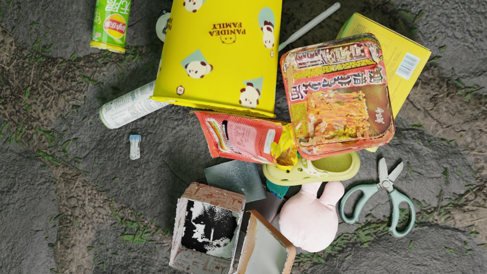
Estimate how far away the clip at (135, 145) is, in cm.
78.0
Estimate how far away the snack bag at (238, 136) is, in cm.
66.7
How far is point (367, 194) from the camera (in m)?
0.703
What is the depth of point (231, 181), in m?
0.736
